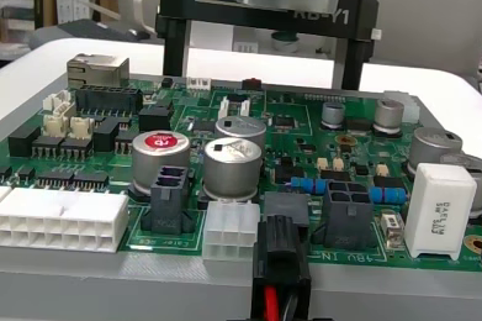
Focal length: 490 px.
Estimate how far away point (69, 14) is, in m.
2.281
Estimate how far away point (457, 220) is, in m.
0.137
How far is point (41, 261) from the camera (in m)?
0.122
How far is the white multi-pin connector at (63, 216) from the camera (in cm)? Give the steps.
Actual span ≈ 1.6 cm
Edge pixels: (62, 250), (65, 191)
Apparent span = sqrt((65 - 62)^2 + (250 - 191)^2) = 59 px
Depth = focal length * actual span / apparent span = 490 * 1.6 / 59 = 13.3 cm
